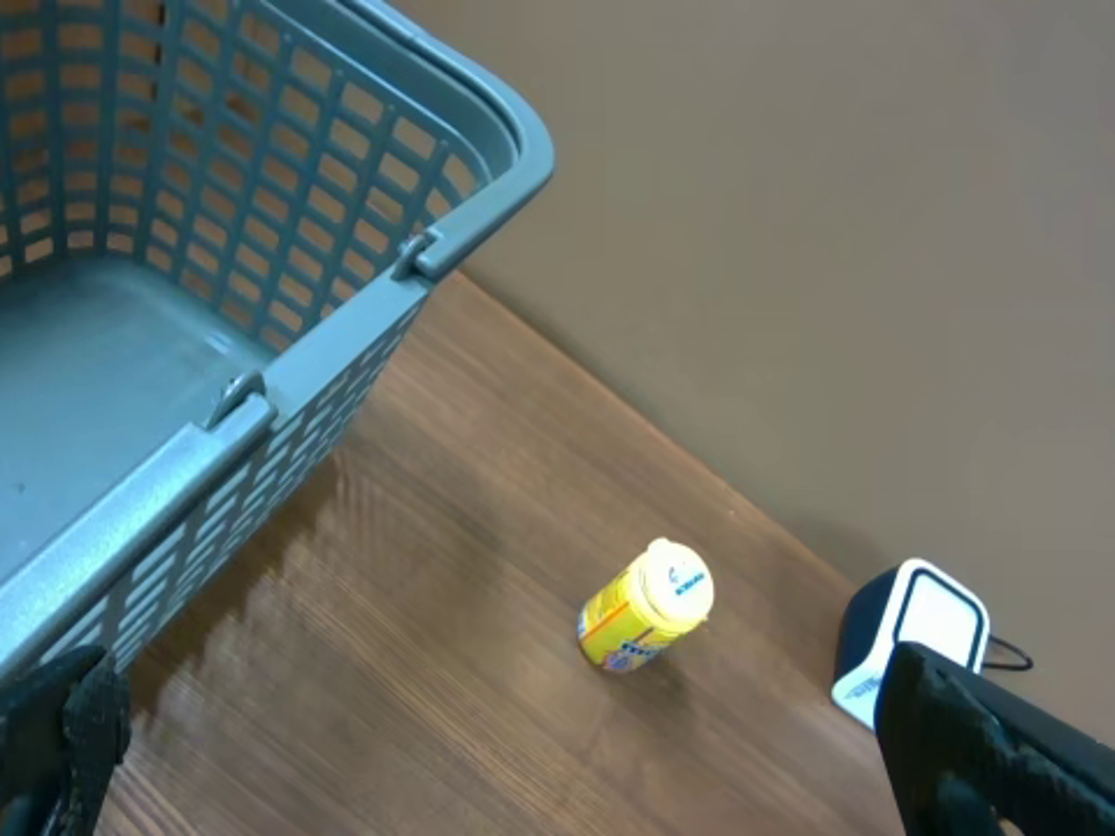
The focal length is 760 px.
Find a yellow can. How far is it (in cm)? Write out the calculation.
Position in the image: (653, 602)
Opposite edges: (615, 577), (673, 640)
Apparent span = sqrt((673 - 615)**2 + (640 - 577)**2) = 86 px
Physical span ~ 5.3 cm
Depth = focal length * physical span / apparent span = 760 * 5.3 / 86 = 46.8 cm
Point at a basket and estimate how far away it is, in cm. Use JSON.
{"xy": [126, 207], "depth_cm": 50.7}
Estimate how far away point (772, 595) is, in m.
0.651
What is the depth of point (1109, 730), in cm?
66.9
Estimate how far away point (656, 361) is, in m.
0.715
